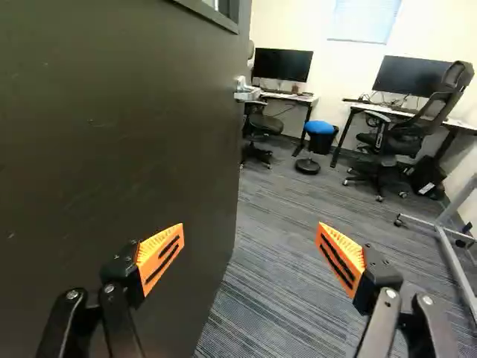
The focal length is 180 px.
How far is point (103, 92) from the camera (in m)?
0.174
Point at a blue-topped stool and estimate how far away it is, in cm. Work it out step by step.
Pixel: (322, 132)
Edge pixels: (302, 172), (324, 121)
Size in the image = sqrt((324 - 302)^2 + (172 - 121)^2) = 56 px
Physical size: about 62.0 cm
Distance from the camera = focal length * physical size / size in the image = 180 * 62.0 / 56 = 199.3 cm
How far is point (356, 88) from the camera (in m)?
2.348
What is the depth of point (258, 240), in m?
1.317
